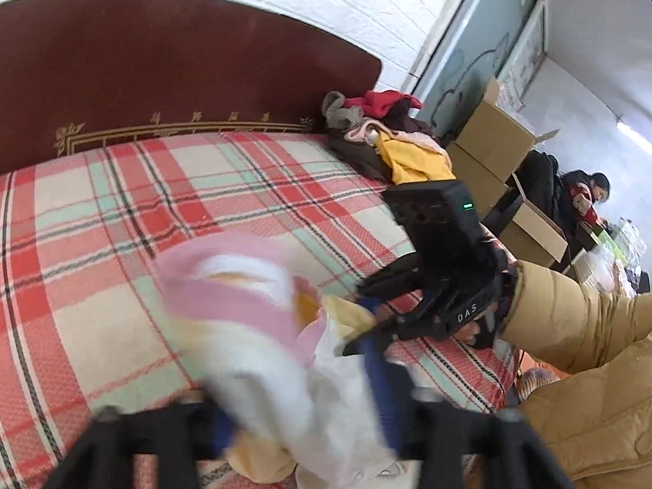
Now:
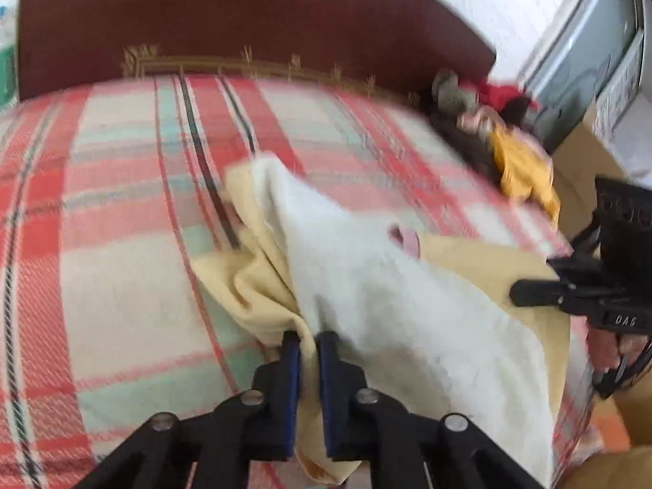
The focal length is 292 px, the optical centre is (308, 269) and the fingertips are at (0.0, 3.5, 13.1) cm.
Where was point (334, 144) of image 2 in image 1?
[236, 188]
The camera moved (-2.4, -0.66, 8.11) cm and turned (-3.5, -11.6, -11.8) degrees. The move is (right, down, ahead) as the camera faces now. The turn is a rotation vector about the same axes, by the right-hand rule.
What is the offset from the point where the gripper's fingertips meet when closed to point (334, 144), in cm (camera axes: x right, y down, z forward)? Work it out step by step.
In image 1: (236, 188)
Lens distortion: too large to triangulate
Depth: about 30.7 cm
Right of the camera: about 2.9 cm
Down from the camera: about -14.2 cm
Offset = (right, down, depth) - fingertips = (2.9, -14.2, 30.7) - (0.0, 3.5, 13.1) = (2.9, -17.7, 17.6) cm
Between the fingers? no
